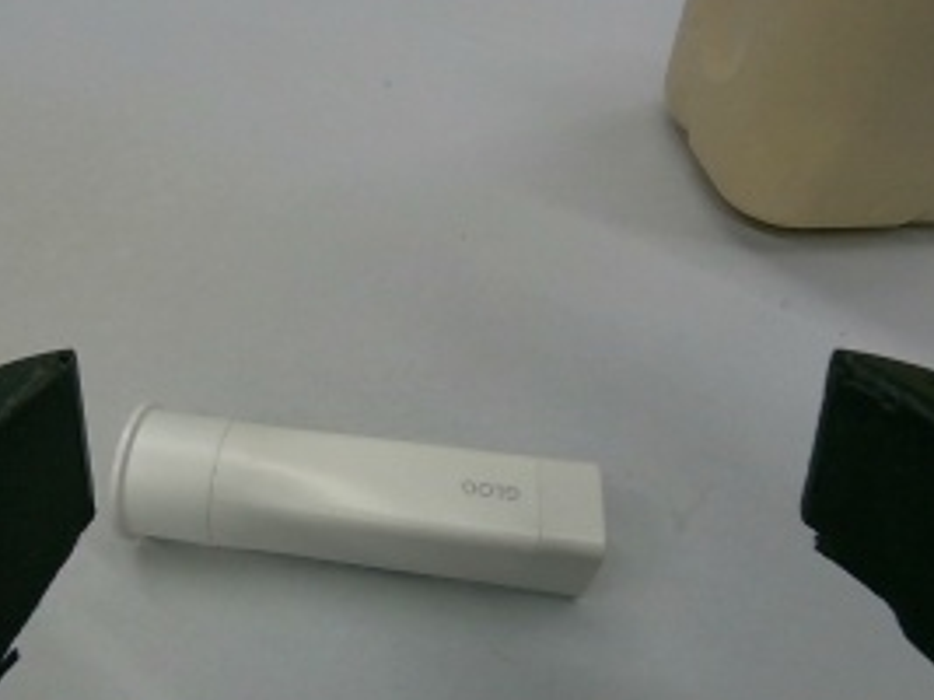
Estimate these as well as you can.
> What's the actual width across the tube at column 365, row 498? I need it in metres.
0.022 metres
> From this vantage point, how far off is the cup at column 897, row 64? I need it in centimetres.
16.6 centimetres
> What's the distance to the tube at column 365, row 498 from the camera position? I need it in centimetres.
13.4 centimetres
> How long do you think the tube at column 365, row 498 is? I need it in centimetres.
8.6 centimetres
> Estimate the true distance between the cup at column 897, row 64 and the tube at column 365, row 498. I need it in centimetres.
15.0 centimetres
